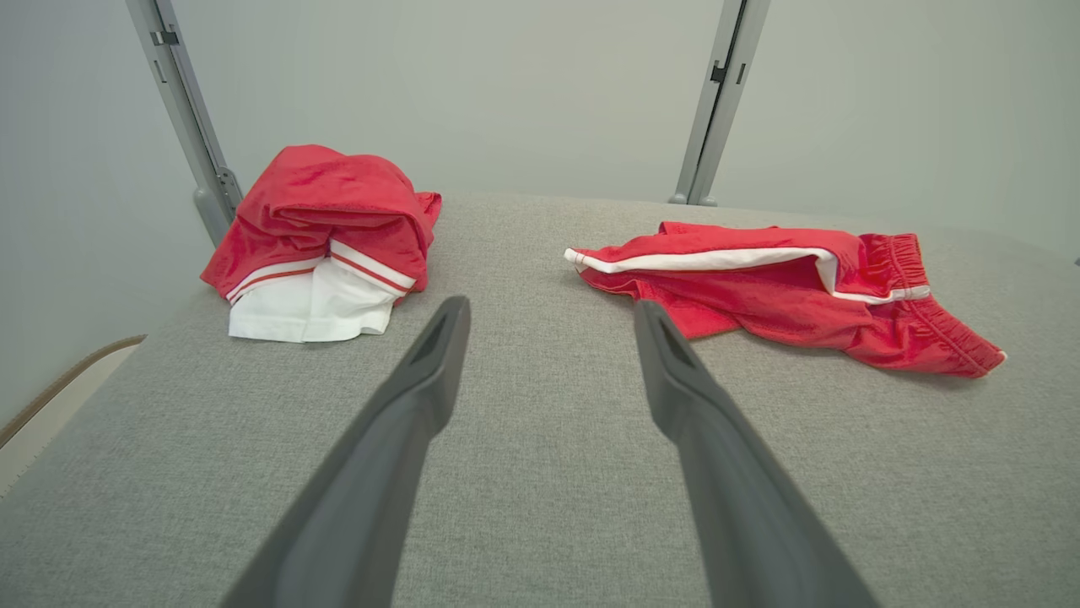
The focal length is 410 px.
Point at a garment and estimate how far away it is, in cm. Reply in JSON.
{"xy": [819, 288], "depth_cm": 30.1}
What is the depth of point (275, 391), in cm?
26.8
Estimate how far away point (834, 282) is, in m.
0.296
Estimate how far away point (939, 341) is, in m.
0.284
